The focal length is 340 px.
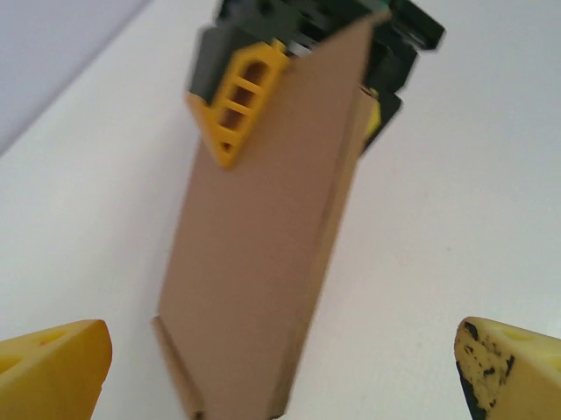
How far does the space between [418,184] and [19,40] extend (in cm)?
48.4

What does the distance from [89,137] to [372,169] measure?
339 mm

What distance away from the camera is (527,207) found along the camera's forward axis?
0.280m

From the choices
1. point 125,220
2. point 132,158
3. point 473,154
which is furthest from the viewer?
point 132,158

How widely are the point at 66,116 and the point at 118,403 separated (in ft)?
1.204

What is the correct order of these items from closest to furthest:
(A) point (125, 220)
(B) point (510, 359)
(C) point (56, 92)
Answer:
(B) point (510, 359), (A) point (125, 220), (C) point (56, 92)

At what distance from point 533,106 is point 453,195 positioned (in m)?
0.132

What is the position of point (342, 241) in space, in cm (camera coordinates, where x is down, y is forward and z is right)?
(2.7, 29.5, 5.6)

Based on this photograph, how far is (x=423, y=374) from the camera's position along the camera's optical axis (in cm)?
23.5

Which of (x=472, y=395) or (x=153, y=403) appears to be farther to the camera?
(x=153, y=403)

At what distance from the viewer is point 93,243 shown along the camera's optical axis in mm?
340

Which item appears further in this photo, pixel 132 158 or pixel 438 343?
pixel 132 158

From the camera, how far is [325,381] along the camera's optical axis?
0.803 ft

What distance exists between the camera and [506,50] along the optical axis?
371mm

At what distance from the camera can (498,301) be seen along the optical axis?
25.0cm

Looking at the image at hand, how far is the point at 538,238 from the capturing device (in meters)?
0.266

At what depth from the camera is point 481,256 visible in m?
0.267

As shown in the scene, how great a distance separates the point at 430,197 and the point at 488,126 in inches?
3.93

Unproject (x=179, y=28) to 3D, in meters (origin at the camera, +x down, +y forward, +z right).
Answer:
(-0.271, 0.508, -0.146)

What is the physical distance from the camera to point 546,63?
0.352 m

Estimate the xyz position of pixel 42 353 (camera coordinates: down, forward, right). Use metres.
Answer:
(0.031, 0.074, -0.051)

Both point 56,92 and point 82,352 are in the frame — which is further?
point 56,92

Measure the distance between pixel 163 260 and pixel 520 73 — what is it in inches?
15.89
